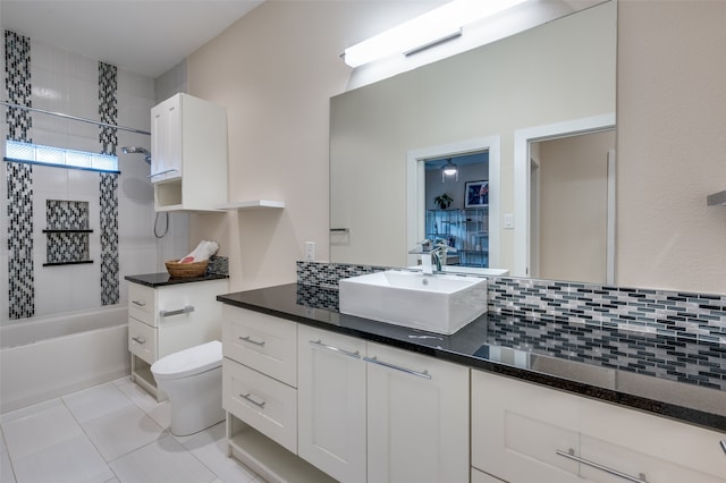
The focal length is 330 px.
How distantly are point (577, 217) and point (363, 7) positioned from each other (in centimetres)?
154

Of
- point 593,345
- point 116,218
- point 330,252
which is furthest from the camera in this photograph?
point 116,218

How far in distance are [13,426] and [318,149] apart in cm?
250

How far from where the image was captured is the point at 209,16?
250cm

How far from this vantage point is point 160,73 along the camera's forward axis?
11.2ft

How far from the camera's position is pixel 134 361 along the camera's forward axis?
8.64ft

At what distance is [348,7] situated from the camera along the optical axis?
1.88 metres

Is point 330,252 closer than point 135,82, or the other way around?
point 330,252

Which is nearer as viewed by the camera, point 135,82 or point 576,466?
point 576,466

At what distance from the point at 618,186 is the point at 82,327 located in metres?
3.92

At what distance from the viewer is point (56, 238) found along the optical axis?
2.96 meters

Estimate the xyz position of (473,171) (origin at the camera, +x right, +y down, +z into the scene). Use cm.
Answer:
(49, -31, 149)

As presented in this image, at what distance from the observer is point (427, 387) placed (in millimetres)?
1012

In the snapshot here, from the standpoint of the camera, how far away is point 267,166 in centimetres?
240

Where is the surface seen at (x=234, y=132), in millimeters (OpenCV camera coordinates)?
(-1026, -872, 2658)

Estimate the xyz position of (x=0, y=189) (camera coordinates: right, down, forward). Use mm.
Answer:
(-2912, -415, 2682)

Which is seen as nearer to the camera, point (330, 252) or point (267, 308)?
point (267, 308)

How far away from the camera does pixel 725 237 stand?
39.9 inches

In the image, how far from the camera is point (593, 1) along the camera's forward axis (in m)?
1.22

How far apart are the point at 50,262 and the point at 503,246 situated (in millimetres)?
3644

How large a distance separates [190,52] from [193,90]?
13.1 inches

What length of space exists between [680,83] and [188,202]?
2701 mm

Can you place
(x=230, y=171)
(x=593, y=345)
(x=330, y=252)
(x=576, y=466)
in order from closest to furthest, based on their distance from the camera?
1. (x=576, y=466)
2. (x=593, y=345)
3. (x=330, y=252)
4. (x=230, y=171)
